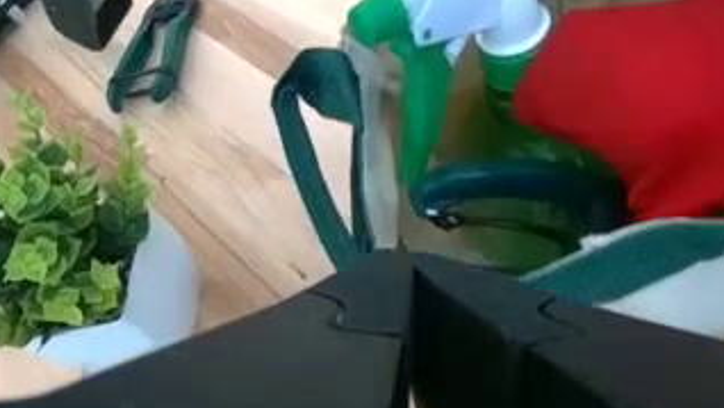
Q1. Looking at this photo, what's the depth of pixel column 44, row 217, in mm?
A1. 308 millimetres.

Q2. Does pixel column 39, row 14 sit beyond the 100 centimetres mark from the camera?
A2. No.

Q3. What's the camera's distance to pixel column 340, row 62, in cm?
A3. 24.8 centimetres.

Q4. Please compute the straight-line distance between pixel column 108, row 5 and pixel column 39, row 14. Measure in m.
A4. 0.438 metres.

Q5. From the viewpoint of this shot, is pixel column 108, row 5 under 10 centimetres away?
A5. No.

